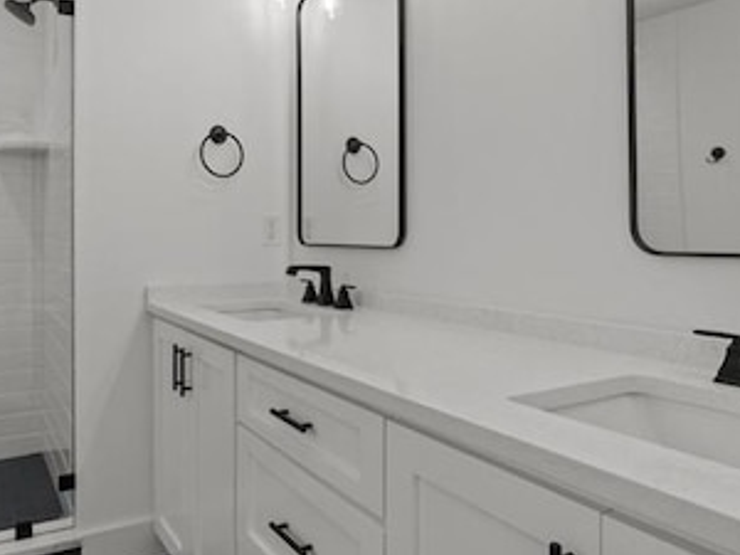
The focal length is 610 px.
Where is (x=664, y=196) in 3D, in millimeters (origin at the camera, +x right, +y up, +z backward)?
(553, 166, -1268)

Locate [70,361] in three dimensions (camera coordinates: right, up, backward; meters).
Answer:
(-1.05, -0.29, -2.01)

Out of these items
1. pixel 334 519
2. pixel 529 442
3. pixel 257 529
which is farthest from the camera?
pixel 257 529

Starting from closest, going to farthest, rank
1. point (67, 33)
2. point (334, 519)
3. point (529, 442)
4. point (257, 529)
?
point (529, 442) < point (334, 519) < point (257, 529) < point (67, 33)

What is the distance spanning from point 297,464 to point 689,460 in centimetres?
73

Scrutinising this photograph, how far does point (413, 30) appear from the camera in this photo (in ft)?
5.96

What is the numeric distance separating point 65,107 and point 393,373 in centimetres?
167

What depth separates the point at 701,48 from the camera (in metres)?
1.19

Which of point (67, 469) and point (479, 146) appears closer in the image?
point (479, 146)

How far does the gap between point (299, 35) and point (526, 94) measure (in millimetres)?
1120

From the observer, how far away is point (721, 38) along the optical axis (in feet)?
3.81

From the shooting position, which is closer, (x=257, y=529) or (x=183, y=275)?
(x=257, y=529)

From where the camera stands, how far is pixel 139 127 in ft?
6.66

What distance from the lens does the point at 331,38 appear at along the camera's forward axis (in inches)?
82.5

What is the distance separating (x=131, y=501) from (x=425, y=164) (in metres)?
1.52

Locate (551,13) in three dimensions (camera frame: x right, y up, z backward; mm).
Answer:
(404, 616, -1436)

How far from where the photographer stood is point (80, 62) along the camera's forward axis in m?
1.90

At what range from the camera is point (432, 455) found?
910 millimetres

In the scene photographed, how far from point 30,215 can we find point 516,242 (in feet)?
7.12

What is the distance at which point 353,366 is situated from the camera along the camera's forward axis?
1.14 meters

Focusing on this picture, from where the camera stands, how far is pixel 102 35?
1.93 metres

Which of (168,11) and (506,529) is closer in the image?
(506,529)

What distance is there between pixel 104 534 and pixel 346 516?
1.35m
